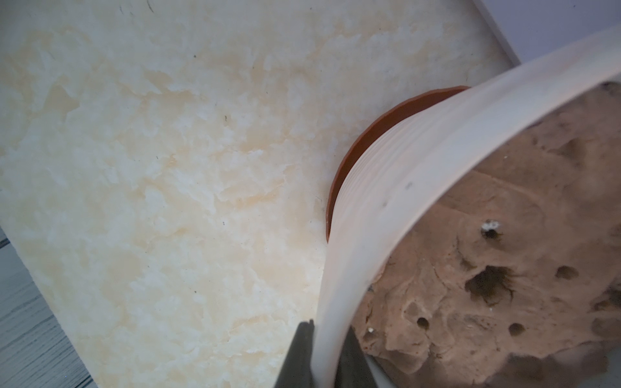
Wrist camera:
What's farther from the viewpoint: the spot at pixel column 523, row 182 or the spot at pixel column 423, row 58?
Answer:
the spot at pixel column 423, row 58
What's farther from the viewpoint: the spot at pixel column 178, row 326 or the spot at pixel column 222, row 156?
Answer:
the spot at pixel column 178, row 326
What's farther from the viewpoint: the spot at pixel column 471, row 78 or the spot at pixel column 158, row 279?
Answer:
the spot at pixel column 158, row 279
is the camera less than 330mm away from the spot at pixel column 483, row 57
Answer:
yes
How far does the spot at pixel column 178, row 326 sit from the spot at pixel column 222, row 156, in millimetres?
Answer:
220mm
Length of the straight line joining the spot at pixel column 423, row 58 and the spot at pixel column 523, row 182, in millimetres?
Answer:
140mm
